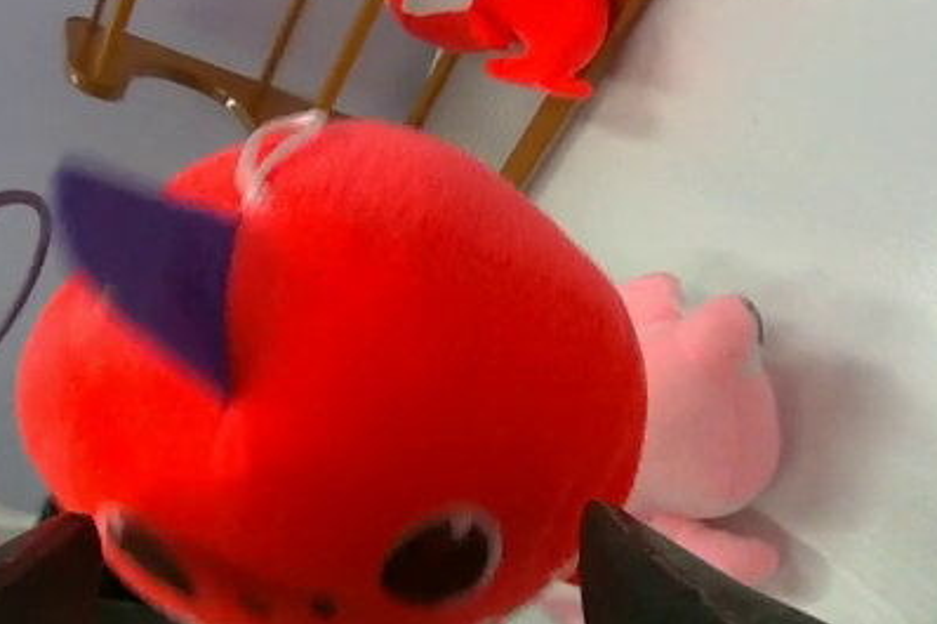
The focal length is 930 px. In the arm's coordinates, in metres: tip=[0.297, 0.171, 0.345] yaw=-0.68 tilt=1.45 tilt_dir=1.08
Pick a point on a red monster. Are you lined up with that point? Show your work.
Red monster: pixel (330, 380)
Spot straight below the gripper: (337, 524)
Error right in the image ≈ 0.017 m
Error up in the image ≈ 0.016 m
Image right, in the arm's axes = (cos(yaw), sin(yaw)) = (cos(-0.68), sin(-0.68)) = (0.778, -0.629)
Image up, in the arm's axes = (-sin(yaw), cos(yaw)) = (0.629, 0.778)
Move = error right · image right + error up · image up = 0.017 · (0.778, -0.629) + 0.016 · (0.629, 0.778) = (0.023, 0.002) m
New position = tip + move = (0.297, 0.171) + (0.023, 0.002) = (0.320, 0.173) m
Length of the move = √(0.023² + 0.002²) = 0.023 m
Lined up (within 0.02 m)? 0.023 ≥ 0.02, so no
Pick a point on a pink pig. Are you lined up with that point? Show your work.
Pink pig: pixel (712, 443)
Spot straight below the gripper: (337, 524)
Error right in the image ≈ -0.111 m, ignoring height (the point only appears right of the landing spot because of the viewpoint)
Error up in the image ≈ 0.118 m
Image right, in the arm's axes = (cos(yaw), sin(yaw)) = (cos(-0.68), sin(-0.68)) = (0.778, -0.629)
Image up, in the arm's axes = (-sin(yaw), cos(yaw)) = (0.629, 0.778)
Move = error right · image right + error up · image up = -0.111 · (0.778, -0.629) + 0.118 · (0.629, 0.778) = (-0.012, 0.162) m
New position = tip + move = (0.297, 0.171) + (-0.012, 0.162) = (0.285, 0.333) m
Length of the move = √((-0.012)² + 0.162²) = 0.162 m
Lined up (within 0.02 m)? 0.162 ≥ 0.02, so no
